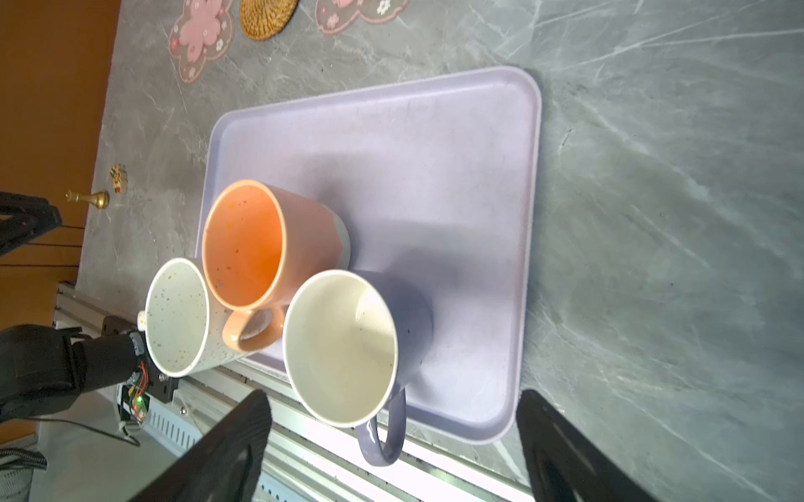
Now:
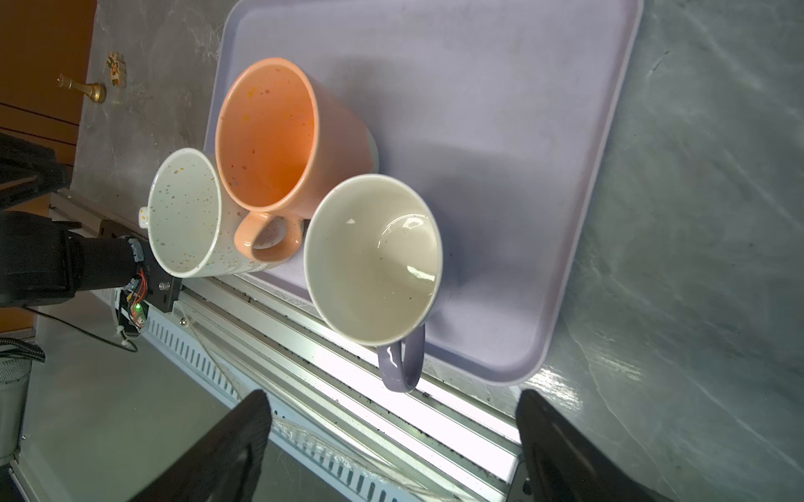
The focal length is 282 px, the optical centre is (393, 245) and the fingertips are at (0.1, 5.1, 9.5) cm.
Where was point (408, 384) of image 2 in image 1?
[390, 458]
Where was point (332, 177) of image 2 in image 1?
[304, 268]
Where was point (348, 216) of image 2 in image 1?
[319, 305]
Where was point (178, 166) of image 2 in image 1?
[171, 272]
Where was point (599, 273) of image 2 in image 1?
[553, 323]
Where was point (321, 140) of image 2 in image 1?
[289, 242]
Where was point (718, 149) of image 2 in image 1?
[627, 205]
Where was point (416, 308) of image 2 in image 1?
[384, 384]
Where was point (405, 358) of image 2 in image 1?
[390, 429]
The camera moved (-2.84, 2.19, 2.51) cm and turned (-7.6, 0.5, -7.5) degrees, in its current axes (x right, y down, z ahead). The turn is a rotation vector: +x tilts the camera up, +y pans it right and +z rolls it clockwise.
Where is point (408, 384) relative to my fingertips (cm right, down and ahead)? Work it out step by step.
Same point in image 1: (390, 458)
Lens distortion: small
Without the rotation = (390, 458) rotated by (7.6, -0.5, 7.5) degrees = (365, 402)
Disparity in x = 365 − 408 = -43 px
Pixels from centre = 365 − 393 = -28 px
Depth = (focal length × move right − pixels from centre × move ahead) / disparity = (282 × (-2.84) − (-28) × 2.51) / (-43) = (-800.88 − (-70.28)) / (-43) = -730.6 / (-43) = 17.0 cm
Right of the camera ≈ 0.9 cm
Down from the camera ≈ 7.9 cm
Offset = (right, down, depth) − fingertips = (0.9, 7.9, 17.0) − (0.1, 5.1, 9.5) = (0.8, 2.8, 7.5) cm
Between the fingers? no
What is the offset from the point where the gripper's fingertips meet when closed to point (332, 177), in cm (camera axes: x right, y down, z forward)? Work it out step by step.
Same point in image 1: (304, 268)
Lens distortion: small, but non-square pixels can throw off triangulation
Depth by eye ≈ 18.1 cm
Right of the camera ≈ -3.9 cm
Down from the camera ≈ -4.1 cm
Offset = (right, down, depth) − fingertips = (-3.9, -4.1, 18.1) − (0.1, 5.1, 9.5) = (-4.0, -9.2, 8.6) cm
Between the fingers? no
